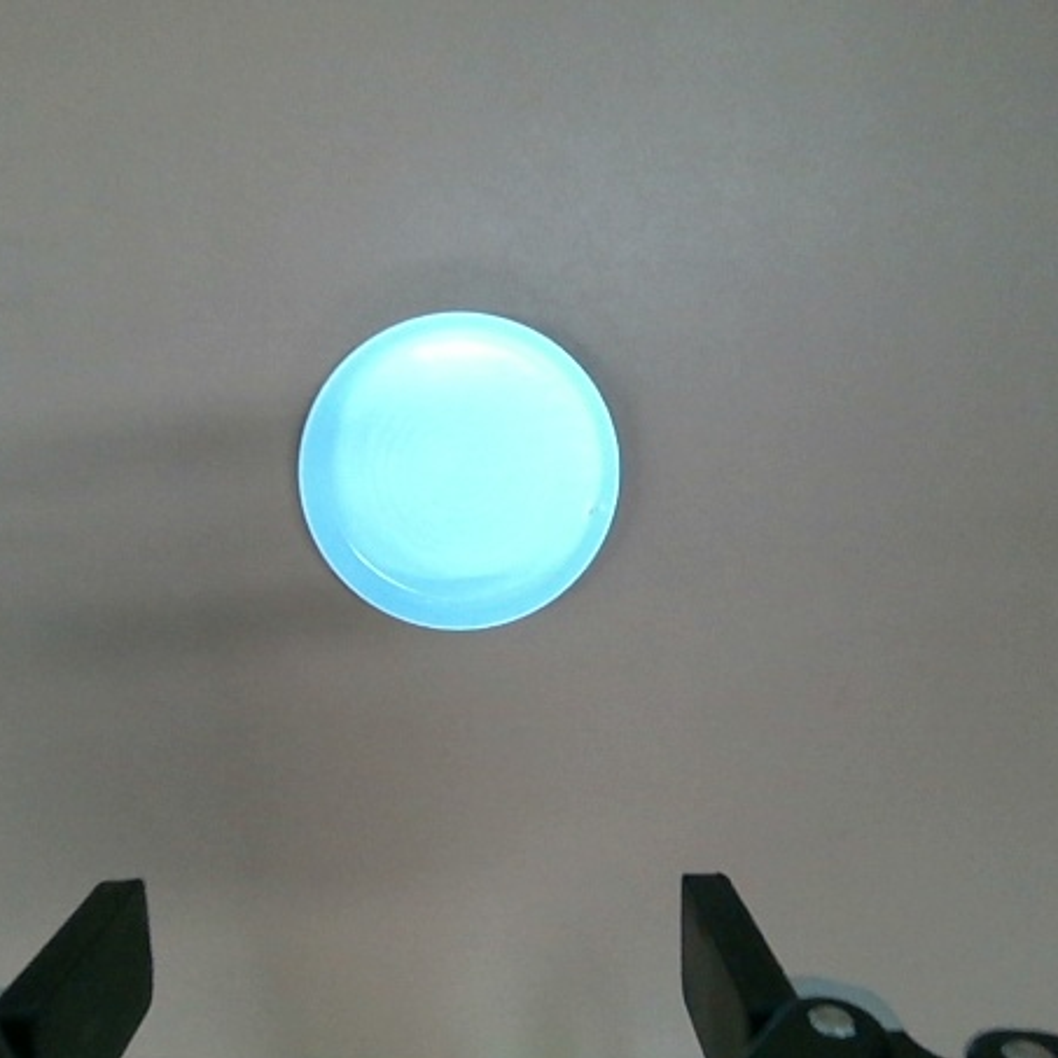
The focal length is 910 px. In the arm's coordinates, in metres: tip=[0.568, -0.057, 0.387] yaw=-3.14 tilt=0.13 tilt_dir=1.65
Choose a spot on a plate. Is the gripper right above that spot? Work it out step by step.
Plate: at (458, 468)
Where the gripper would land: (444, 509)
Error right in the picture ≈ 0.009 m
Error up in the picture ≈ 0.025 m
Picture right, in the arm's axes = (cos(yaw), sin(yaw)) = (cos(-3.14), sin(-3.14)) = (-1.000, -0.002)
Picture up, in the arm's axes = (-sin(yaw), cos(yaw)) = (0.002, -1.000)
Move = error right · picture right + error up · picture up = 0.009 · (-1.000, -0.002) + 0.025 · (0.002, -1.000) = (-0.009, -0.025) m
Target = tip + move = (0.568, -0.057) + (-0.009, -0.025) = (0.559, -0.082) m
Length of the move = √((-0.009)² + (-0.025)²) = 0.027 m
Lined up (within 0.02 m)? 0.027 ≥ 0.02, so no
